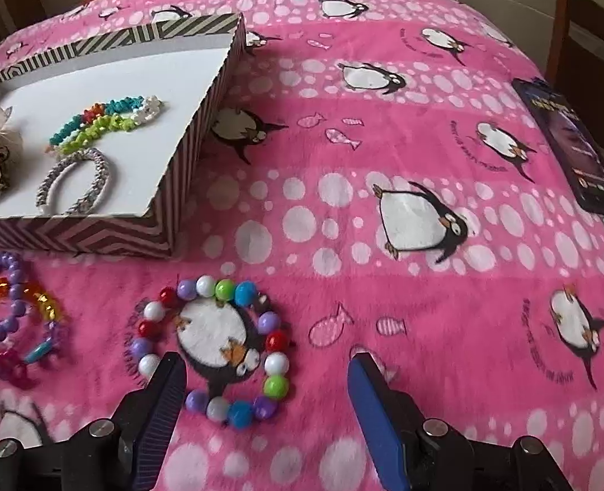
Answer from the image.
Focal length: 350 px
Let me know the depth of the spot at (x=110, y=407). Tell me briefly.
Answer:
Looking through the camera, the spot at (x=110, y=407) is about 0.12 m away.
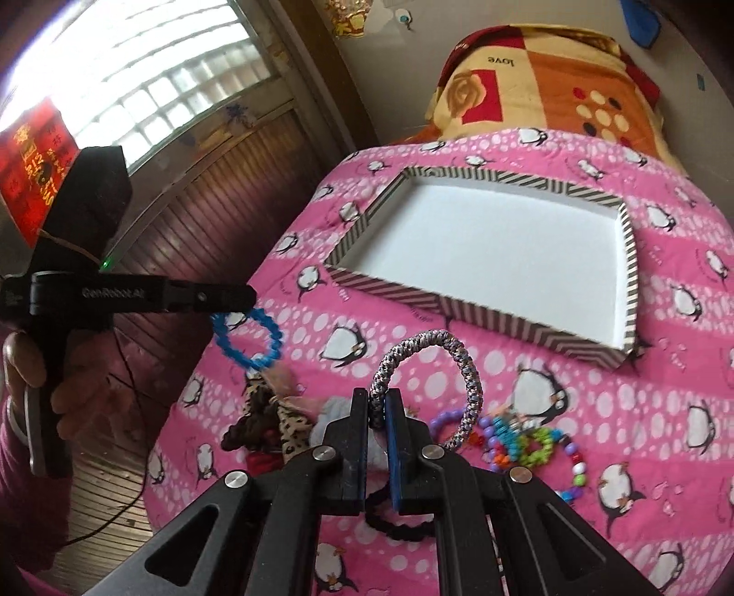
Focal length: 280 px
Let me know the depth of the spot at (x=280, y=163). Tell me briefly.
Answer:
Looking through the camera, the spot at (x=280, y=163) is about 0.56 m away.
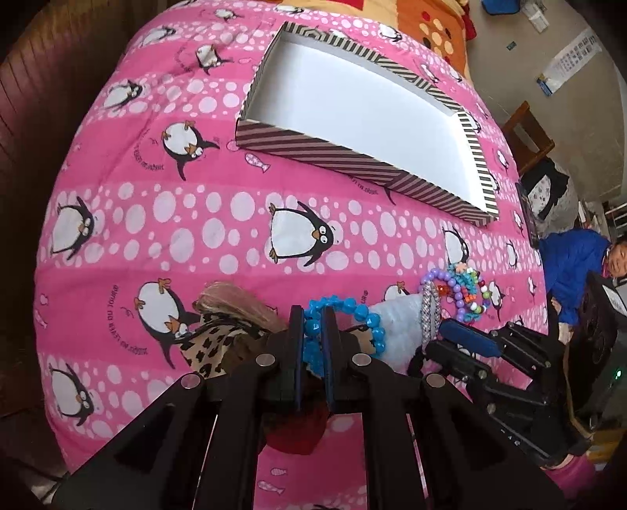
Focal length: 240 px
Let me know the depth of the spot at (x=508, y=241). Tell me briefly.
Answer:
Looking through the camera, the spot at (x=508, y=241) is about 0.31 m away.
